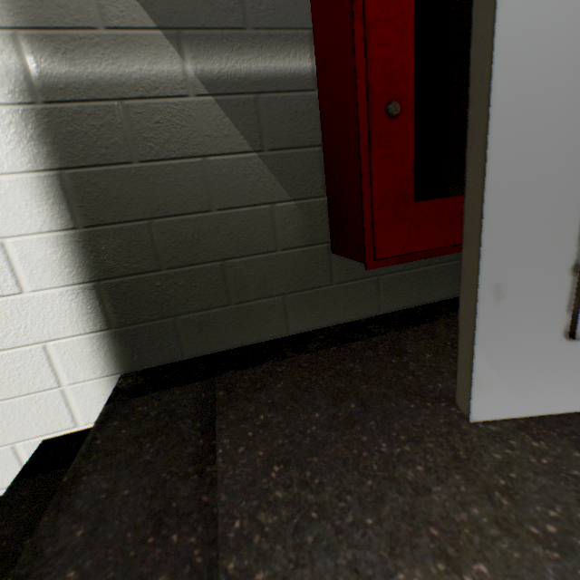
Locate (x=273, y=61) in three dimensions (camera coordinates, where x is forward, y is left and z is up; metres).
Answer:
(0.90, 0.05, 0.71)

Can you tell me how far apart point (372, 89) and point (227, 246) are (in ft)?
2.03

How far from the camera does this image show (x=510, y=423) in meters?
0.61

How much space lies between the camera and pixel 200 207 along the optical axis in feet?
3.12

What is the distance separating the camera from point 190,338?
1053 mm

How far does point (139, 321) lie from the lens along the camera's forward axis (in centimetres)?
99

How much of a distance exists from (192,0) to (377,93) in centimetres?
59

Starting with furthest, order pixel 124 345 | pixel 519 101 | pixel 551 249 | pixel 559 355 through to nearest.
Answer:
pixel 124 345
pixel 559 355
pixel 551 249
pixel 519 101

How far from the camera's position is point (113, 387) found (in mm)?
1025

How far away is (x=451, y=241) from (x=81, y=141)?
1131mm

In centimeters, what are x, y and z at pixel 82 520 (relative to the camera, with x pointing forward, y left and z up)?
(53, 38, -42)

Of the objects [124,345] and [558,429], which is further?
[124,345]

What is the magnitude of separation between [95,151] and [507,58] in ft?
3.22

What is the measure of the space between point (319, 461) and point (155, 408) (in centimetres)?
49

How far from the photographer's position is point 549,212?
49 centimetres

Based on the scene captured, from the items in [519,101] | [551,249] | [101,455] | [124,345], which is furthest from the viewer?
[124,345]

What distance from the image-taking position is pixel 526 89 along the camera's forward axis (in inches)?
17.4

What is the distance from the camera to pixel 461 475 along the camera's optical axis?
20.4 inches

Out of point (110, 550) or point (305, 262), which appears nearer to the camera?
point (110, 550)

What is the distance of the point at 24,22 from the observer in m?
0.74

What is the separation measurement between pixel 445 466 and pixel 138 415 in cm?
75

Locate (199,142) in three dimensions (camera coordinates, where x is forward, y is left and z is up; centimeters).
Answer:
(91, 28, 46)

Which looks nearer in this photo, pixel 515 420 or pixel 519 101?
pixel 519 101
